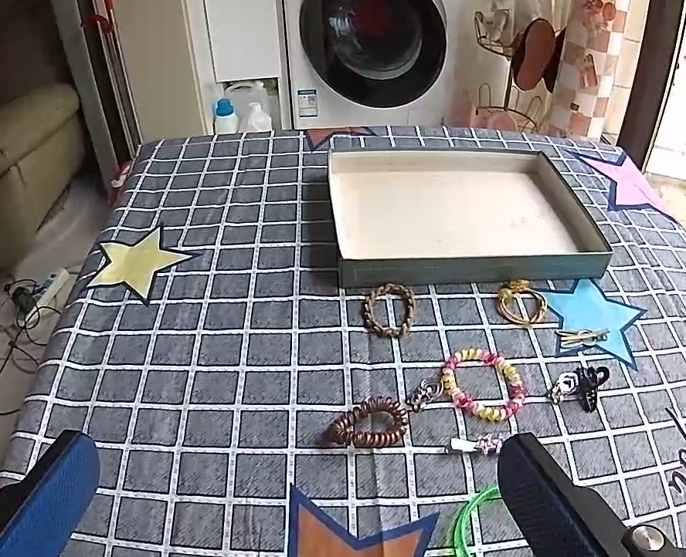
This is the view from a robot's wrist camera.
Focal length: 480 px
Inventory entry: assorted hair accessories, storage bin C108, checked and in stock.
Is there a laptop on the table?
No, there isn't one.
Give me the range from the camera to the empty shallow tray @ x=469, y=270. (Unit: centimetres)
44.2
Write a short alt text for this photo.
Hair ties, clips and a beaded bracelet lie near an open box on a checked tablecloth.
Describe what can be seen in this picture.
Two dark gripper fingers reach over a table with a grey checked, star-patterned cloth, where small hair accessories lie near an open box, with a front-loading washing machine behind.
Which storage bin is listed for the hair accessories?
The hair accessories are listed in storage bin C108.
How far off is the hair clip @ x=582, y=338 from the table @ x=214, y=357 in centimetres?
33.3
